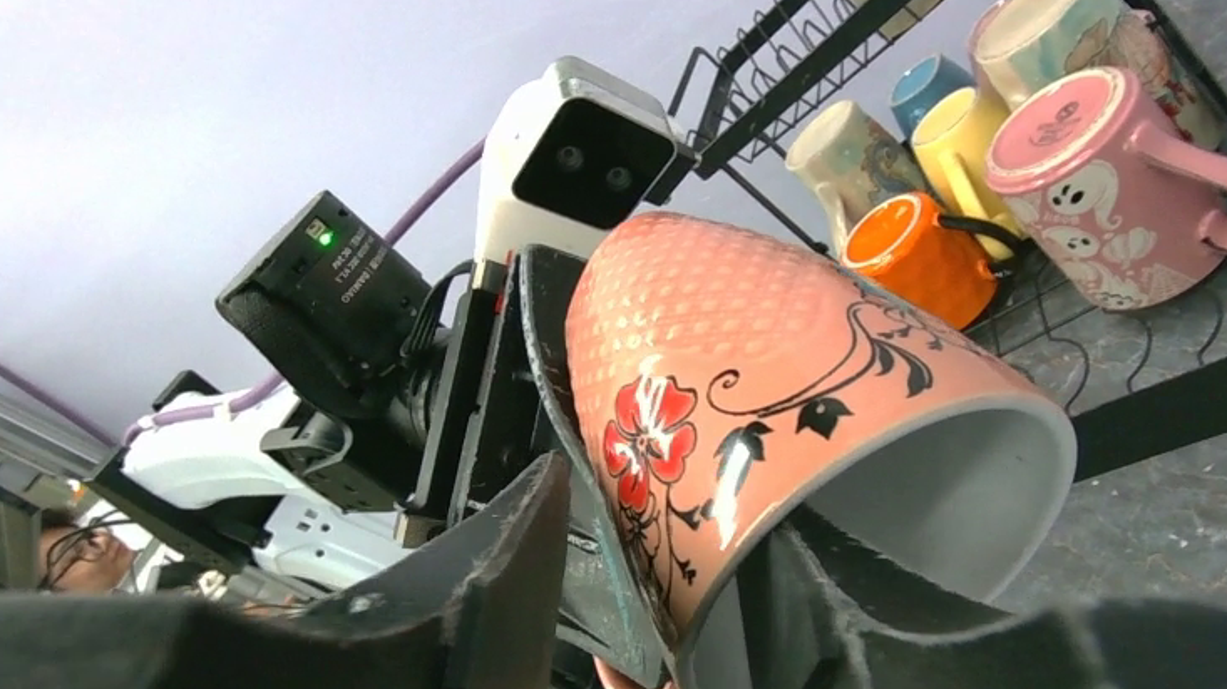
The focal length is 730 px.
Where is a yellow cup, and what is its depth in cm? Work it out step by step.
Position in the image: (958, 127)
Opposite edges: (955, 92), (972, 216)
Size in pixels = √((972 − 955)² + (216 − 92)²) = 125 px
Physical size ≈ 9.1 cm
Depth = focal length × physical size ÷ size in pixels = 730 × 9.1 ÷ 125 = 53.1 cm
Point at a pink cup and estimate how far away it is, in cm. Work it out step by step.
Position in the image: (1105, 183)
Opposite edges: (1011, 116), (1218, 263)
Size in pixels = √((1218 − 1011)² + (263 − 116)²) = 254 px
Physical size ≈ 13.9 cm
Depth = focal length × physical size ÷ size in pixels = 730 × 13.9 ÷ 254 = 39.9 cm
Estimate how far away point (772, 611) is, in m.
0.094
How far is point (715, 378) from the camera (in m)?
0.120
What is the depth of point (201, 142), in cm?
67.7
